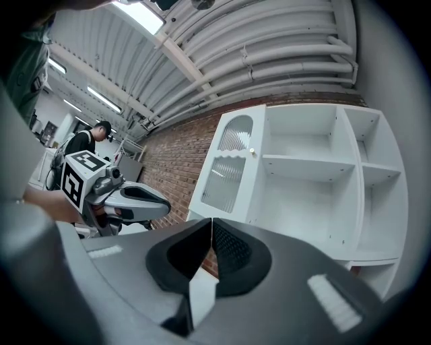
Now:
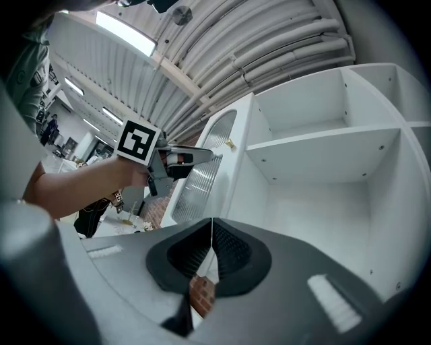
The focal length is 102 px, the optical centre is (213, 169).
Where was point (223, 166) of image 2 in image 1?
[247, 167]
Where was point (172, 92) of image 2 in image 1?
[169, 72]
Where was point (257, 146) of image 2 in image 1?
[270, 156]
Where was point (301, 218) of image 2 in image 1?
[287, 200]
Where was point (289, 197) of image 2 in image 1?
[280, 186]
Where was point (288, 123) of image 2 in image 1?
[285, 131]
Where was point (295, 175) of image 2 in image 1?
[286, 173]
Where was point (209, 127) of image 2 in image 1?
[224, 126]
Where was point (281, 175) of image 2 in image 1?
[277, 172]
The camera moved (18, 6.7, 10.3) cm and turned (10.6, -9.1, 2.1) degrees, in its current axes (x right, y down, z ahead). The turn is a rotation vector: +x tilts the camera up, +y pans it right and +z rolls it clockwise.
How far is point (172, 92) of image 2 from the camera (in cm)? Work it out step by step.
Same point in image 1: (169, 72)
Lens distortion: too large to triangulate
Depth ~ 153.4 cm
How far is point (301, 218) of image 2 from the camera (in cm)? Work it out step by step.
Same point in image 1: (287, 200)
Lens distortion: too large to triangulate
Depth ~ 26.1 cm
